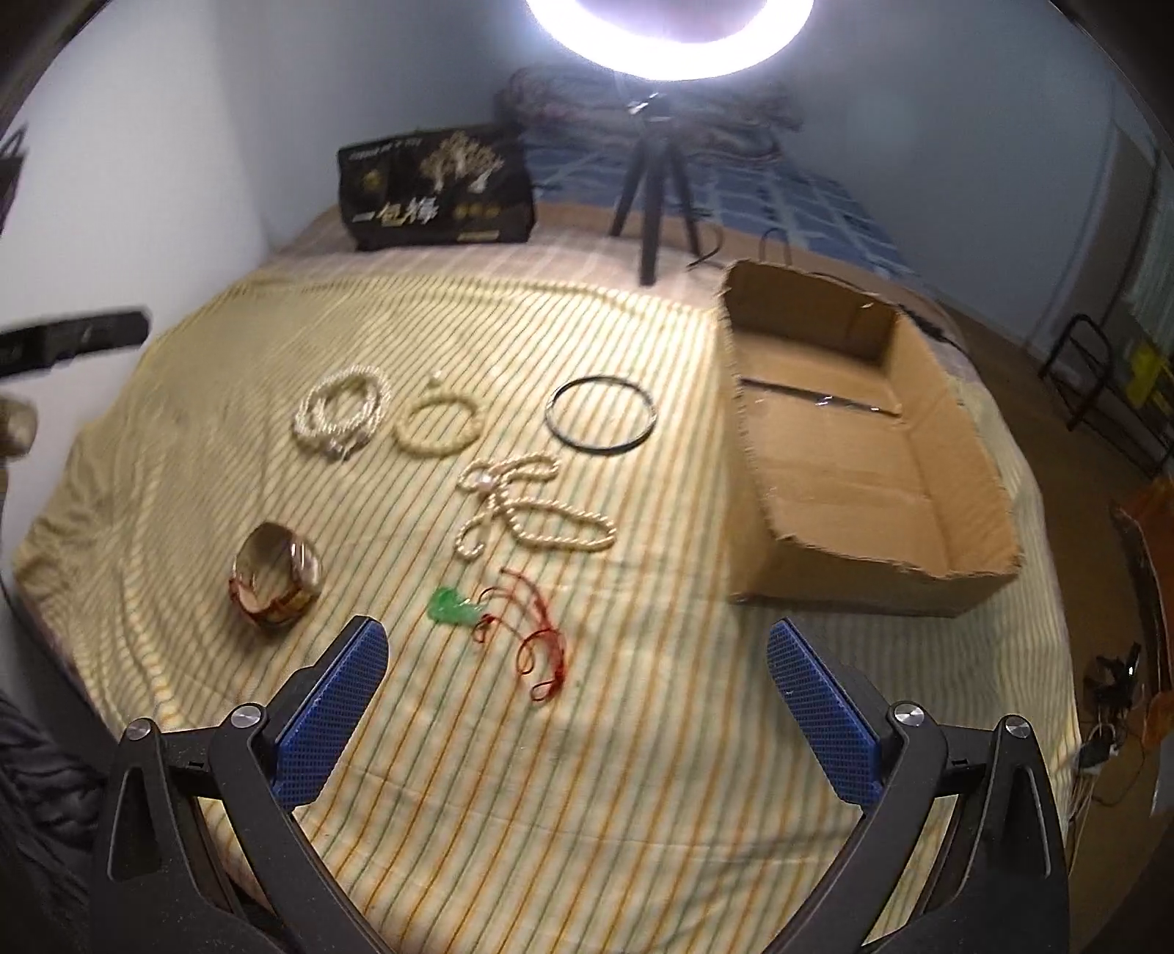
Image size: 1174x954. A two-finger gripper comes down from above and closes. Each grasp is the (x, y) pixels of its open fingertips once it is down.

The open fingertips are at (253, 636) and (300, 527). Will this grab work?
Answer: Yes

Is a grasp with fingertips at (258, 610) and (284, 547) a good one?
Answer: No

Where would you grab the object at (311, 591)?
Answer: [[238, 635], [317, 526]]

